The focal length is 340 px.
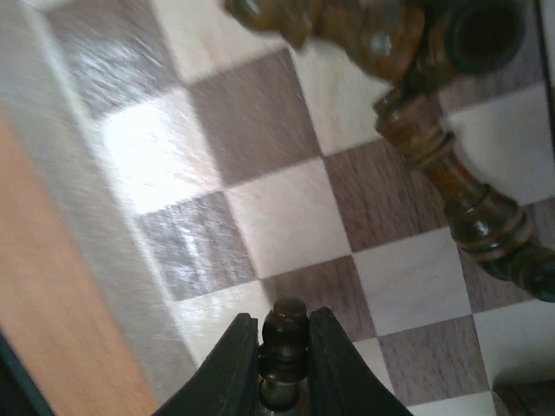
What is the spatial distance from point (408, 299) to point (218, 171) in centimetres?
6.9

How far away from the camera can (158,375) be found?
4.80 inches

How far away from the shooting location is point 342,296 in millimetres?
106

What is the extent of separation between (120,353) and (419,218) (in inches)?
5.43

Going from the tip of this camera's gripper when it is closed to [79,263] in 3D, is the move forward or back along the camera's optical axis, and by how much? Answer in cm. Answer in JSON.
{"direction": "forward", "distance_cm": 4.3}

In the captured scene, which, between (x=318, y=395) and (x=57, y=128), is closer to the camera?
(x=318, y=395)

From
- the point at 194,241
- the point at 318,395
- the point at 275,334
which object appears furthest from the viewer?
the point at 194,241

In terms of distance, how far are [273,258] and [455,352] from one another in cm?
6.7

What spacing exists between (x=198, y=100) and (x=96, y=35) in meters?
0.032

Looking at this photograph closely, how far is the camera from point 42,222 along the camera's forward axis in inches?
5.30

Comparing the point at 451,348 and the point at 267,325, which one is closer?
the point at 267,325

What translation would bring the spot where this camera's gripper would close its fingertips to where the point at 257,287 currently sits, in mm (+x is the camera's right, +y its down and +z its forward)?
(-7, -9, 12)

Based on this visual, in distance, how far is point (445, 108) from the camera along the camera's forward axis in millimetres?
88

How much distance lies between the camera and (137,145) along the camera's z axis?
98mm

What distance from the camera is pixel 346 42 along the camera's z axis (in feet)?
0.242

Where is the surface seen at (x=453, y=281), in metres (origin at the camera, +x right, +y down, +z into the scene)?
(0.053, 0.022, 0.102)

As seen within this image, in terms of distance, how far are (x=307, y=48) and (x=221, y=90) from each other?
0.025m

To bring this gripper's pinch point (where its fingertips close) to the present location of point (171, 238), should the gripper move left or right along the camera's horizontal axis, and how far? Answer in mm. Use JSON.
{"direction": "left", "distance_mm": 34}

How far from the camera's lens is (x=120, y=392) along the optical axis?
15.7cm

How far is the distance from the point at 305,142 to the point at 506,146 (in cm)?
5.3

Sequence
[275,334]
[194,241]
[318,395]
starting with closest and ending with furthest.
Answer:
[318,395], [275,334], [194,241]

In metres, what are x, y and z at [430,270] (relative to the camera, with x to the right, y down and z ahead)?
(0.046, 0.019, 0.101)

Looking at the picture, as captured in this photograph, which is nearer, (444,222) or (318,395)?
(318,395)

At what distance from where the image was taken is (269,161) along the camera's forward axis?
0.096 m

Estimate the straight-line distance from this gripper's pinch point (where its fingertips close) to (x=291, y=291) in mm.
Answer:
14

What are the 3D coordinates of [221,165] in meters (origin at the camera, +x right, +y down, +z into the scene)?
(-0.016, -0.012, 0.097)

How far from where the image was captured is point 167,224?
0.104 meters
